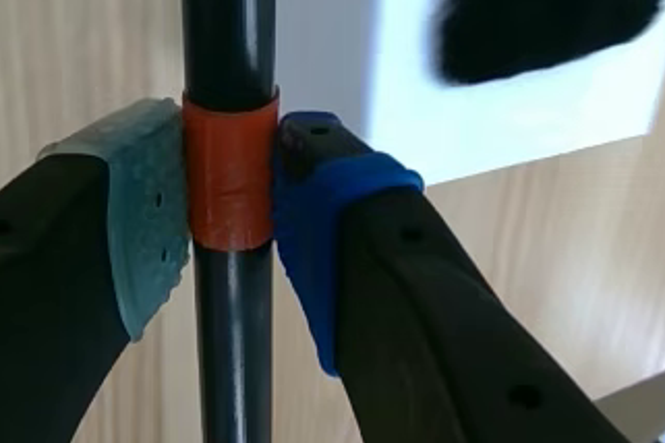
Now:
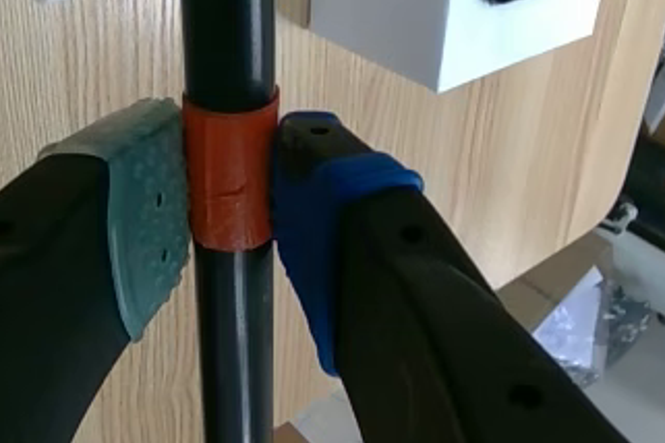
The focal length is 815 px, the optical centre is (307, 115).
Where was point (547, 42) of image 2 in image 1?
[563, 141]
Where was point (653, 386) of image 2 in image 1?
out of view
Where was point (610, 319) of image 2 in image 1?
out of view
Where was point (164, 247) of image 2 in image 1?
on the gripper
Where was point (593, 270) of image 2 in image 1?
out of view
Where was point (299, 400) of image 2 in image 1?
out of view
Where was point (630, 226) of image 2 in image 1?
out of view
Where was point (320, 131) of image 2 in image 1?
on the gripper
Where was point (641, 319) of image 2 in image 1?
out of view
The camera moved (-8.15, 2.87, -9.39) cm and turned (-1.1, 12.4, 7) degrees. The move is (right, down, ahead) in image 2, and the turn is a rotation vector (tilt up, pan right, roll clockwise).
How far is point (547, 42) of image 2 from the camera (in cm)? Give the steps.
Match in image 1: (563, 141)
Lens distortion: small
Corrected for the turn = (563, 141) rotated by (1.1, -12.4, -7) degrees = (379, 105)
Parallax in x = 379 − 547 = -168 px
Pixels from centre = 379 − 307 = 72 px
Depth = (focal length × move right − pixels from centre × move ahead) ÷ parallax = (815 × (-8.15) − 72 × (-9.39)) ÷ (-168) = (-6642.25 − (-676.08)) ÷ (-168) = -5966.17 ÷ (-168) = 35.5 cm
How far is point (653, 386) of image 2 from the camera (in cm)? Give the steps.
Match in image 1: out of view, so can't triangulate
Depth ≈ 214.0 cm
